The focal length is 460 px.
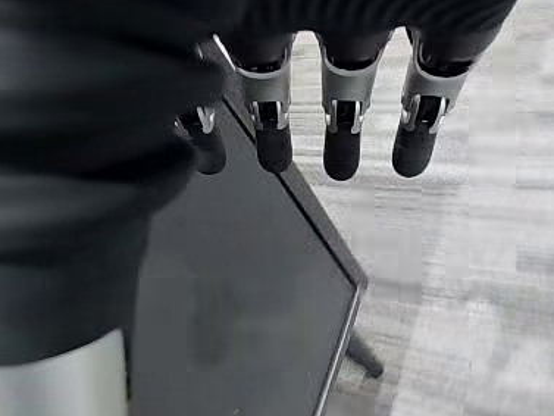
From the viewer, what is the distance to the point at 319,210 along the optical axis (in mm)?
368

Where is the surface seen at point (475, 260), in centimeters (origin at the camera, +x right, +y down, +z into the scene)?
(27.9, 7.4, 63.2)

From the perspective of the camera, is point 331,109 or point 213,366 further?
point 213,366

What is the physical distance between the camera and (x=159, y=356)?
0.773 ft

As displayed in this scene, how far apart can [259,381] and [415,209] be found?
1.597 ft

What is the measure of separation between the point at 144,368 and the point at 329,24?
0.639ft

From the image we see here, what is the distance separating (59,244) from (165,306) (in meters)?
0.18

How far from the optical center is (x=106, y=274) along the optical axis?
69mm

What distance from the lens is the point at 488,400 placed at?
0.52m

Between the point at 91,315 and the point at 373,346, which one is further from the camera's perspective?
the point at 373,346

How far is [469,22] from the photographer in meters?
0.09

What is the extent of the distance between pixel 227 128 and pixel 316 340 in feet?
0.68

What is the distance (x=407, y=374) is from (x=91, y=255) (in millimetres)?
592

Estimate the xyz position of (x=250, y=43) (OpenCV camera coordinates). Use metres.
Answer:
(-0.006, -0.039, 0.120)

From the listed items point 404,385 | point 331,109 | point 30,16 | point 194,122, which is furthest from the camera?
point 404,385

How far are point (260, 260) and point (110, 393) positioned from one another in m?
0.23

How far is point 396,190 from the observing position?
76.4 cm

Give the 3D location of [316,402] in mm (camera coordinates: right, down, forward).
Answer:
(35, 173, 393)

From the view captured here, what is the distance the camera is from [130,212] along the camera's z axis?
0.220 ft

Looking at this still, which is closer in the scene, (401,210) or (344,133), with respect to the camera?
(344,133)

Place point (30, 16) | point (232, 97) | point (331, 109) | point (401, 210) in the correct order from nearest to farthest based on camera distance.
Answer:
1. point (30, 16)
2. point (331, 109)
3. point (232, 97)
4. point (401, 210)

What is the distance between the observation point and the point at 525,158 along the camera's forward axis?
69.1 centimetres

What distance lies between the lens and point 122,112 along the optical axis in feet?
0.20
